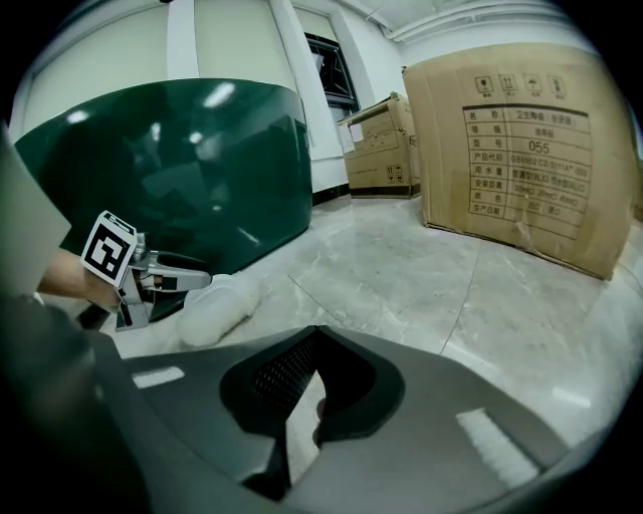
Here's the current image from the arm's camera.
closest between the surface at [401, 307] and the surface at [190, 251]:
the surface at [401, 307]
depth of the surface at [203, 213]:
29.5 centimetres
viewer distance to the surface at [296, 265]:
38.1 centimetres
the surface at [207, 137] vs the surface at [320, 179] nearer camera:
the surface at [207, 137]
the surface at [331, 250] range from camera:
41.1 centimetres
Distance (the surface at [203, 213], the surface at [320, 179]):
95.4 centimetres
